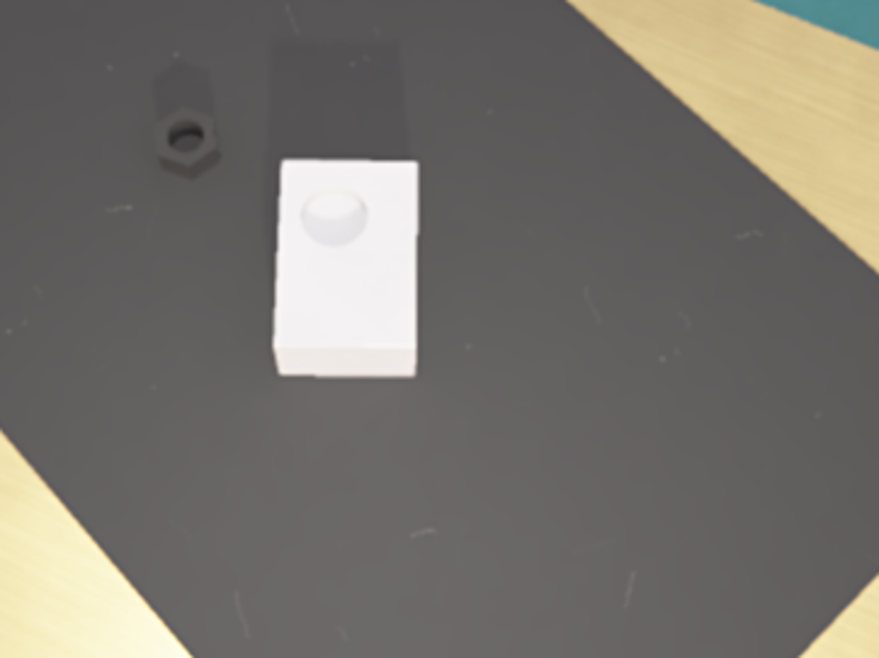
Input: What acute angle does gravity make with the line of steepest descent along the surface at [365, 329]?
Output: 90 degrees
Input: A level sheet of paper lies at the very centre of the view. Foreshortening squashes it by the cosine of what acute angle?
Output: 21 degrees
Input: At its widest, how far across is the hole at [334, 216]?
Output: 3 centimetres
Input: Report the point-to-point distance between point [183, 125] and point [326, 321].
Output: 12 centimetres
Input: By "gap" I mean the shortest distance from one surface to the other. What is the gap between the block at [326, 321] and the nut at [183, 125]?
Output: 3 centimetres
